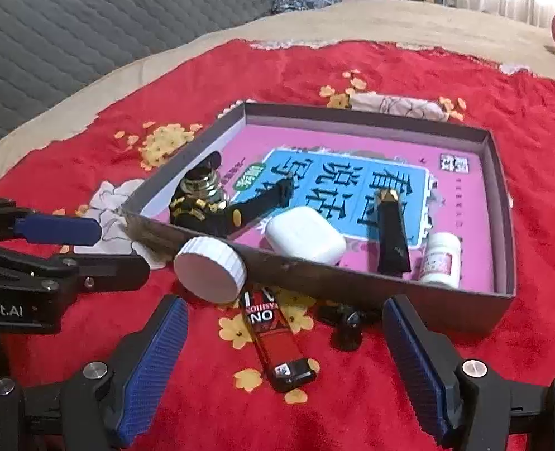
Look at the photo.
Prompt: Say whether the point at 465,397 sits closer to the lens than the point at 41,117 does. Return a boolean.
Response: True

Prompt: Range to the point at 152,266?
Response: 0.270 m

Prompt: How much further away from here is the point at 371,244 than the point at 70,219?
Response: 0.060 m

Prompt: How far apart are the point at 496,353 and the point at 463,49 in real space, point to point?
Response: 0.809 m

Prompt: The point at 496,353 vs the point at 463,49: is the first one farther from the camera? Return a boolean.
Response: False

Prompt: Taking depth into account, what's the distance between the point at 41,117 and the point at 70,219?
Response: 0.609 m

